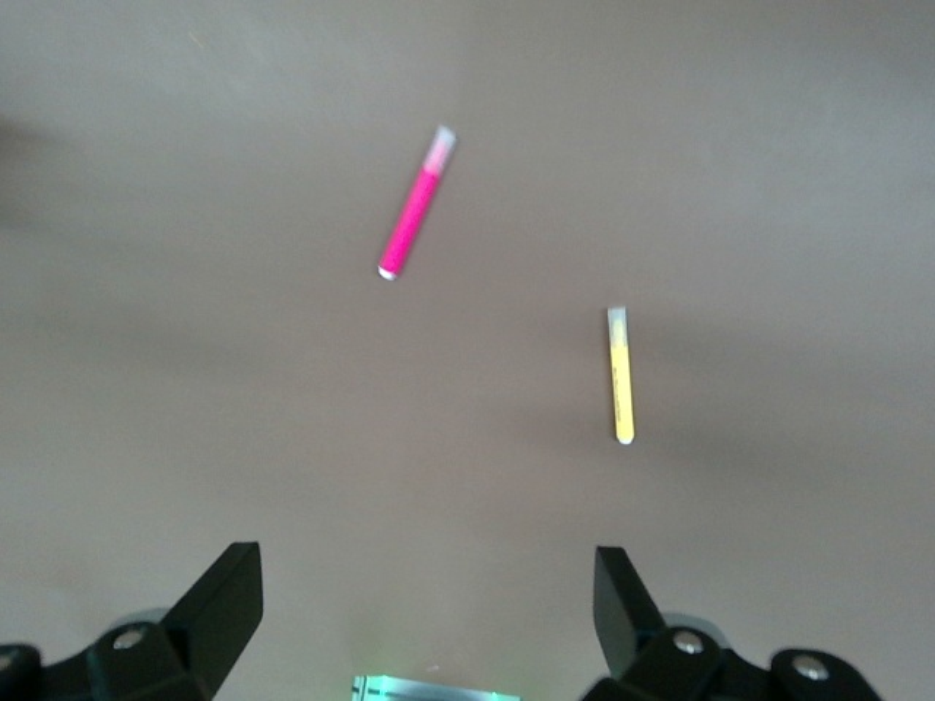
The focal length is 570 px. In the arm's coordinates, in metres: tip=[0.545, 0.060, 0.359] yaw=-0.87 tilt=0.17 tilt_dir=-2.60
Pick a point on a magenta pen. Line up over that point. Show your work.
Magenta pen: pixel (443, 145)
Where the gripper would land: (465, 307)
Error right in the image ≈ -0.016 m
Error up in the image ≈ 0.139 m
Image right, in the arm's axes = (cos(yaw), sin(yaw)) = (cos(-0.87), sin(-0.87)) = (0.645, -0.764)
Image up, in the arm's axes = (-sin(yaw), cos(yaw)) = (0.764, 0.645)
Move = error right * image right + error up * image up = -0.016 * (0.645, -0.764) + 0.139 * (0.764, 0.645) = (0.096, 0.102) m
Goal = tip + move = (0.545, 0.060) + (0.096, 0.102) = (0.641, 0.162) m
Length of the move = sqrt(0.096^2 + 0.102^2) = 0.140 m
Already lined up (within 0.02 m)? 0.140 >= 0.02, so no
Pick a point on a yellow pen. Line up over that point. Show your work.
Yellow pen: pixel (615, 314)
Where the gripper would land: (465, 307)
Error right in the image ≈ 0.136 m
Error up in the image ≈ -0.006 m
Image right, in the arm's axes = (cos(yaw), sin(yaw)) = (cos(-0.87), sin(-0.87)) = (0.645, -0.764)
Image up, in the arm's axes = (-sin(yaw), cos(yaw)) = (0.764, 0.645)
Move = error right * image right + error up * image up = 0.136 * (0.645, -0.764) + (-0.006) * (0.764, 0.645) = (0.083, -0.108) m
Goal = tip + move = (0.545, 0.060) + (0.083, -0.108) = (0.628, -0.048) m
Length of the move = sqrt(0.083^2 + (-0.108)^2) = 0.136 m
Already lined up (within 0.02 m)? 0.136 >= 0.02, so no
